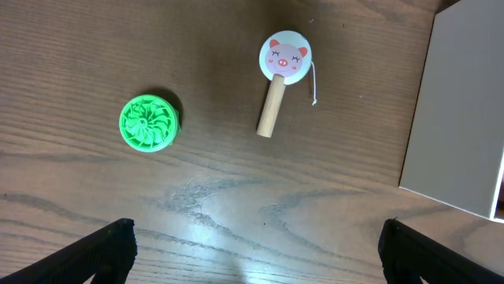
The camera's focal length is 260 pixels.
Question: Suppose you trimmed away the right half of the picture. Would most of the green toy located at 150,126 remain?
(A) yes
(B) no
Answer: (A) yes

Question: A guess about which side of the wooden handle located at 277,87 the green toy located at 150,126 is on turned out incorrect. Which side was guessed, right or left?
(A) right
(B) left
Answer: (A) right

